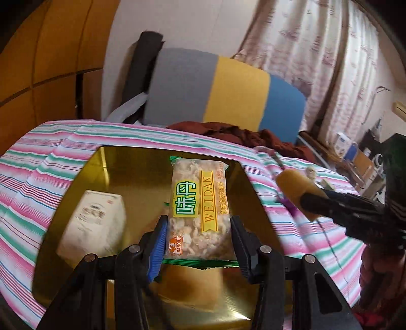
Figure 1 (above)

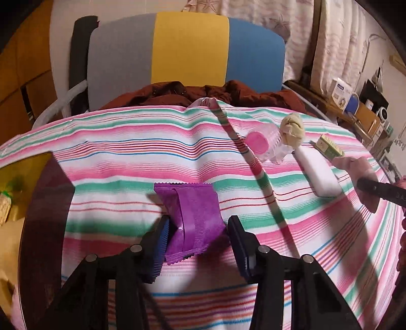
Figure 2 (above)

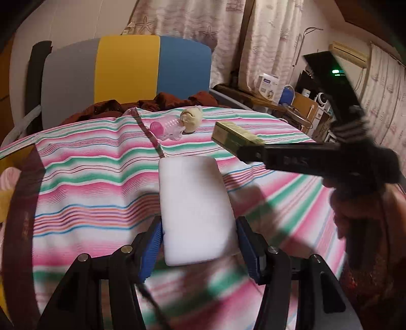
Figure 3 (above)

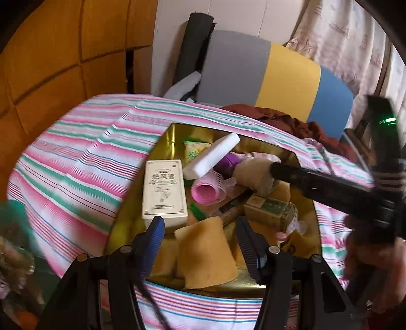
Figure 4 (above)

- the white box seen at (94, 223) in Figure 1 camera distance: 129 millimetres
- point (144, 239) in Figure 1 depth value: 84 millimetres
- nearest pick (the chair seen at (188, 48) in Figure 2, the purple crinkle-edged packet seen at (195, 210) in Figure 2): the purple crinkle-edged packet
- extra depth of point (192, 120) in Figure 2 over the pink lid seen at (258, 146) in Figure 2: 74 millimetres
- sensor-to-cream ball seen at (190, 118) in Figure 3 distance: 309 millimetres
